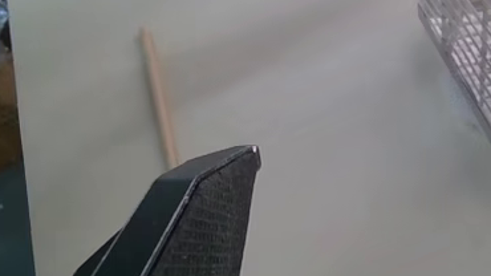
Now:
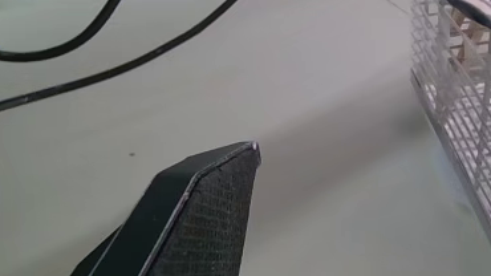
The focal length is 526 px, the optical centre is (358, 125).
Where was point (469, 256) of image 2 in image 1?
[476, 167]
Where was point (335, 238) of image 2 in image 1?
[353, 160]
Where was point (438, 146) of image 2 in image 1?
[446, 72]
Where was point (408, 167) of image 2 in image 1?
[417, 94]
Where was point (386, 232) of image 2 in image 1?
[400, 152]
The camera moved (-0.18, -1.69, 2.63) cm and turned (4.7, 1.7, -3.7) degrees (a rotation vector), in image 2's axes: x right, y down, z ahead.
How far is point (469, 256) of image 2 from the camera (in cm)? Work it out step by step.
In image 1: (476, 167)
Lens distortion: small
Without the rotation = (476, 167) rotated by (-4.7, -1.7, 3.7) degrees = (457, 217)
Shift in y = 217 - 256 = -39 px
Pixels from centre = 217 - 125 = 92 px
Depth = (focal length * move down - pixels from centre * move ahead) / shift = (526 * (-1.69) - 92 * 2.63) / (-39) = (-888.94 - 241.96) / (-39) = -1130.9 / (-39) = 29.0 cm
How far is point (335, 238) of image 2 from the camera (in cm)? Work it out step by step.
In image 1: (353, 160)
Lens distortion: small
Without the rotation = (353, 160) rotated by (-4.7, -1.7, 3.7) degrees = (334, 203)
Shift in y = 203 - 238 = -35 px
Pixels from centre = 203 - 125 = 78 px
Depth = (focal length * move down - pixels from centre * move ahead) / shift = (526 * (-1.69) - 78 * 2.63) / (-35) = (-888.94 - 205.14) / (-35) = -1094.08 / (-35) = 31.3 cm
